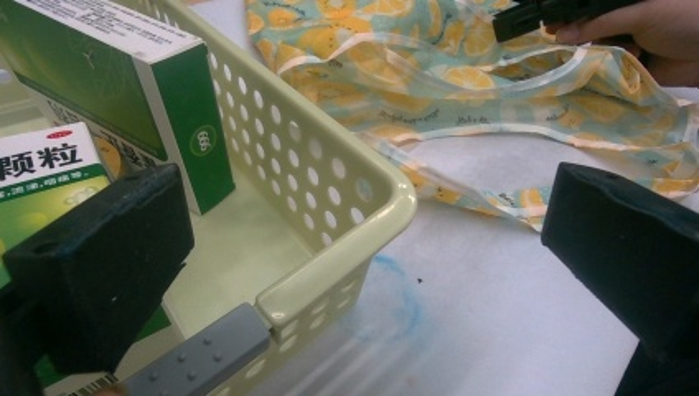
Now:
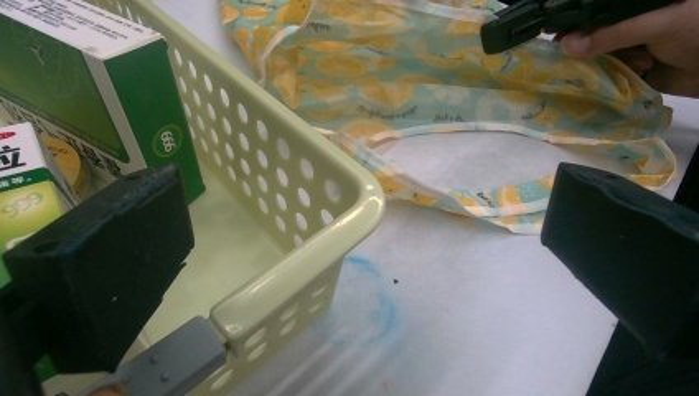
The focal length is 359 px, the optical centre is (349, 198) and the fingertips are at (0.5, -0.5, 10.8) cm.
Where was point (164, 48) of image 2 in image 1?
[204, 53]
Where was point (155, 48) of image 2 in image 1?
[196, 53]
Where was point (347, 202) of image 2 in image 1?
[379, 200]
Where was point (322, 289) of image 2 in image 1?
[350, 285]
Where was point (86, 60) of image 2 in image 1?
[134, 64]
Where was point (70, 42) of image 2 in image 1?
[120, 47]
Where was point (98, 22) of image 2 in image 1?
[144, 28]
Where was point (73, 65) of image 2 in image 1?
[121, 68]
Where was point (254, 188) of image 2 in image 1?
[284, 187]
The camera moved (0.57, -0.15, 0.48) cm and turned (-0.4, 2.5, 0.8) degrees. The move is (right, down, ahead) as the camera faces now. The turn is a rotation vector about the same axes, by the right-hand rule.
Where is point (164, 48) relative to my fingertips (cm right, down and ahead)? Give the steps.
Same point in image 1: (204, 53)
Lens distortion: small
Corrected for the turn = (204, 53) rotated by (0.4, -2.5, -0.8) degrees = (183, 49)
Disparity in x = 183 − 164 = 19 px
Pixels from centre = 183 − 349 = -166 px
Depth = (focal length × move right − pixels from centre × move ahead) / disparity = (359 × 0.57 − (-166) × 0.48) / 19 = (204.63 − (-79.68)) / 19 = 284.31 / 19 = 15.0 cm
Right of the camera = (x − centre x) × depth / focal length = (164 − 349) × 15.0 / 359 = -7.7 cm
Down from the camera = (y − centre y) × depth / focal length = (48 − 198) × 15.0 / 359 = -6.3 cm
From the fingertips = (right, down, depth) − fingertips = (-7.7, -6.3, 15.0) − (0.5, -0.5, 10.8) = (-8.2, -5.8, 4.2) cm
Between the fingers? no
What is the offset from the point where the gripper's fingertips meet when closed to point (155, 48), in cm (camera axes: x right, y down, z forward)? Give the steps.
Same point in image 1: (196, 53)
Lens distortion: small
Corrected for the turn = (196, 53) rotated by (0.4, -2.5, -0.8) degrees = (175, 49)
Disparity in x = 175 − 155 = 20 px
Pixels from centre = 175 − 349 = -174 px
Depth = (focal length × move right − pixels from centre × move ahead) / disparity = (359 × 0.57 − (-174) × 0.48) / 20 = (204.63 − (-83.52)) / 20 = 288.15 / 20 = 14.4 cm
Right of the camera = (x − centre x) × depth / focal length = (155 − 349) × 14.4 / 359 = -7.8 cm
Down from the camera = (y − centre y) × depth / focal length = (48 − 198) × 14.4 / 359 = -6.0 cm
From the fingertips = (right, down, depth) − fingertips = (-7.8, -6.0, 14.4) − (0.5, -0.5, 10.8) = (-8.3, -5.5, 3.6) cm
Between the fingers? no
